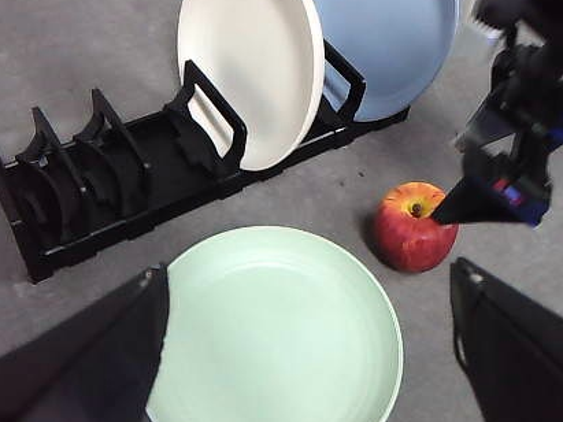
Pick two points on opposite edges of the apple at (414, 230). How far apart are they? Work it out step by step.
Real size ≈ 7.5 cm
Edges: (396, 186), (430, 267)
Apparent size = √((430 - 396)² + (267 - 186)²) = 88 px
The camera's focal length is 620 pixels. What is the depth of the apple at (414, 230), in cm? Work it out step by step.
Depth = focal length · real size / apparent size = 620 · 7.5 / 88 = 52.8 cm
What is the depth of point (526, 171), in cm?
43.7
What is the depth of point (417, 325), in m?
0.52
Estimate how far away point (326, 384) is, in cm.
46.4
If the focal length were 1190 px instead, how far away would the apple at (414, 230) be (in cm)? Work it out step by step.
Depth = focal length · real size / apparent size = 1190 · 7.5 / 88 = 101.4 cm
